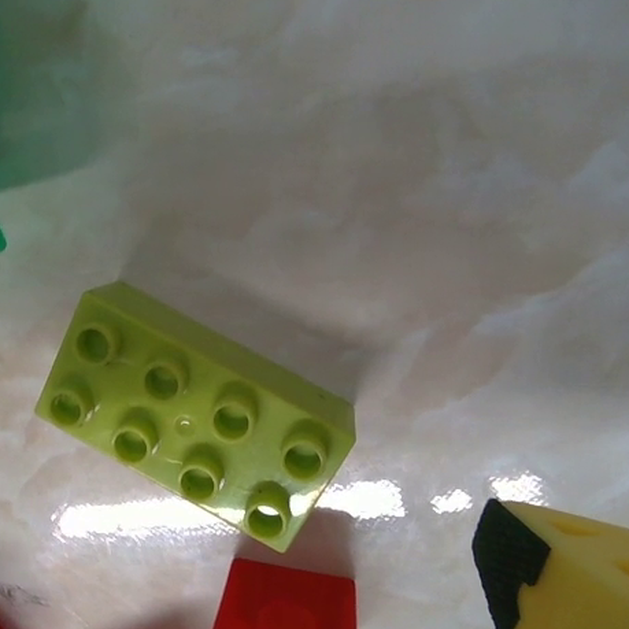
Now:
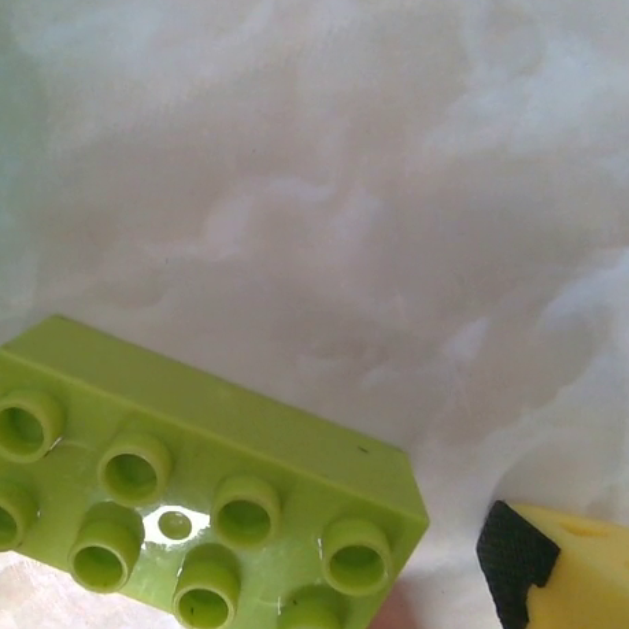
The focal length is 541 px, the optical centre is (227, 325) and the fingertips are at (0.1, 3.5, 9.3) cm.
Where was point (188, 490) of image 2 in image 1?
[197, 399]
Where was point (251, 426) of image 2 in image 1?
[247, 367]
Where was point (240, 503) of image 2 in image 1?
[230, 412]
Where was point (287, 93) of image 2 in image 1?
[319, 153]
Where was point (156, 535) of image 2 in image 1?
[172, 429]
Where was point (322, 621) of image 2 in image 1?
[277, 502]
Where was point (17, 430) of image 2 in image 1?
[88, 349]
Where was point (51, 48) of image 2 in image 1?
[169, 96]
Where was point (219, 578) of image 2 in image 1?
[210, 464]
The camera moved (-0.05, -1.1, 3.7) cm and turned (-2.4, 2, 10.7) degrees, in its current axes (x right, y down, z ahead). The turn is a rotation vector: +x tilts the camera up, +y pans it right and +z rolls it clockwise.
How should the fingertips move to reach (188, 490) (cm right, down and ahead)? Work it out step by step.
Same point in image 1: (197, 399)
Lens distortion: small
Corrected for the turn = (197, 399) rotated by (2.4, -2, -10.7) degrees = (190, 382)
Shift in y = 382 − 490 = -108 px
Pixels from centre = 382 − 325 = 57 px
Depth = (focal length × move down − pixels from centre × move ahead) ÷ shift = (541 × (-1.1) − 57 × 3.7) ÷ (-108) = (-595.1 − 210.9) ÷ (-108) = -806 ÷ (-108) = 7.5 cm
Right of the camera = (x − centre x) × depth ÷ focal length = (188 − 227) × 7.5 ÷ 541 = -0.5 cm
Down from the camera = (y − centre y) × depth ÷ focal length = (490 − 325) × 7.5 ÷ 541 = 2.3 cm
Offset = (right, down, depth) − fingertips = (-0.5, 2.3, 7.5) − (0.1, 3.5, 9.3) = (-0.6, -1.2, -1.8) cm
Between the fingers? no
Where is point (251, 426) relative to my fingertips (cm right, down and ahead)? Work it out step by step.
Same point in image 1: (247, 367)
Lens distortion: small
Corrected for the turn = (247, 367) rotated by (2.4, -2, -10.7) degrees = (234, 342)
Shift in y = 342 − 426 = -84 px
Pixels from centre = 342 − 325 = 17 px
Depth = (focal length × move down − pixels from centre × move ahead) ÷ shift = (541 × (-1.1) − 17 × 3.7) ÷ (-84) = (-595.1 − 62.9) ÷ (-84) = -658 ÷ (-84) = 7.8 cm
Right of the camera = (x − centre x) × depth ÷ focal length = (251 − 227) × 7.8 ÷ 541 = 0.3 cm
Down from the camera = (y − centre y) × depth ÷ focal length = (426 − 325) × 7.8 ÷ 541 = 1.5 cm
Offset = (right, down, depth) − fingertips = (0.3, 1.5, 7.8) − (0.1, 3.5, 9.3) = (0.2, -2.0, -1.5) cm
Between the fingers? no
